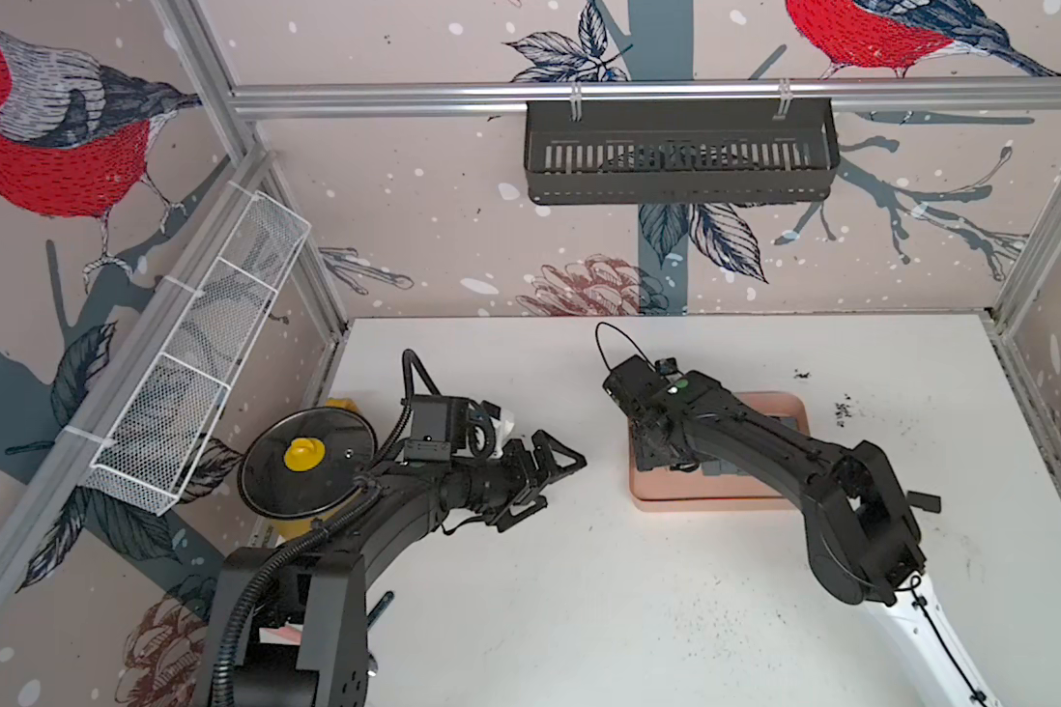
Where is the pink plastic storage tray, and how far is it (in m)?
(679, 489), 1.002 m
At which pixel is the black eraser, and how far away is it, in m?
(921, 500), 1.002 m
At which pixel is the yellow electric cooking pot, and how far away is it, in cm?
(300, 466), 88.5 cm
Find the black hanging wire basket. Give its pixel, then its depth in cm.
(604, 157), 107.6 cm
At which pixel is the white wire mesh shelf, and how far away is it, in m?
(155, 449), 0.802 m
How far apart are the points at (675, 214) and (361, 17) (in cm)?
51.3
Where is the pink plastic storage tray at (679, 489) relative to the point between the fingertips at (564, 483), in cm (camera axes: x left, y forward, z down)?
-15.5, 9.7, 2.3
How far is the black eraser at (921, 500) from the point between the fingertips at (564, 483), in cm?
51.0
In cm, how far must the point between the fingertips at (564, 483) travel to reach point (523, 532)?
8.1
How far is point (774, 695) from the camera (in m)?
0.842
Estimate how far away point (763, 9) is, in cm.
89.4
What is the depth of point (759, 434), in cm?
70.3
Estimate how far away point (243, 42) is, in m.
0.905
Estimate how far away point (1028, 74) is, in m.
0.945
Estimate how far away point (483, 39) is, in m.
0.911
